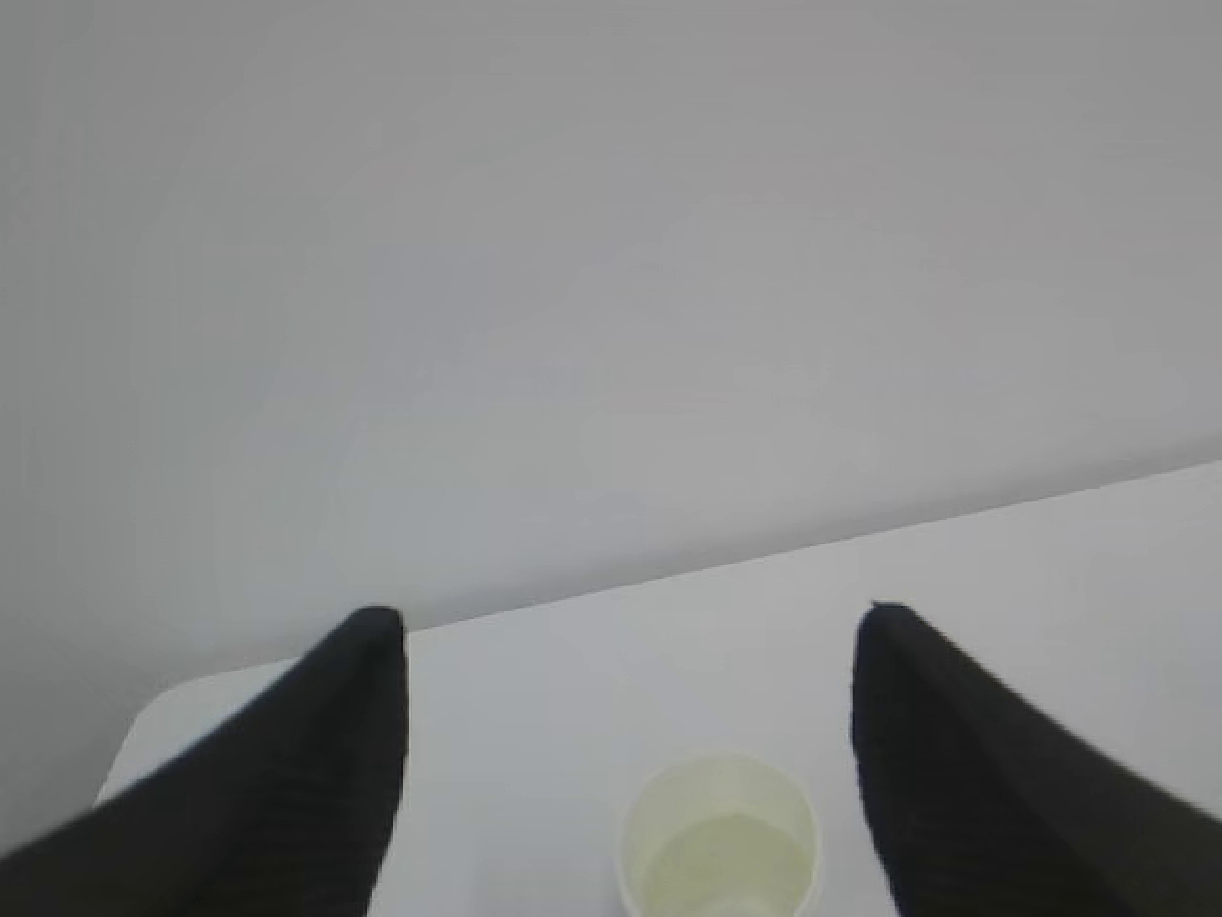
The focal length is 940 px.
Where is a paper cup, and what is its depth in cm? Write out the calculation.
Pixel: (720, 839)
Edge pixels: (621, 836), (816, 836)
Size in pixels = 816 − 621 = 195 px
Physical size ≈ 6.4 cm
Distance from the camera = focal length × physical size ÷ size in pixels = 940 × 6.4 ÷ 195 = 30.9 cm
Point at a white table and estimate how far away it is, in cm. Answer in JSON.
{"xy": [1032, 572], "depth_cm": 50.6}
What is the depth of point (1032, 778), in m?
0.079
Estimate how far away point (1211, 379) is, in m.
0.549
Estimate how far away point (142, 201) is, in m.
0.433
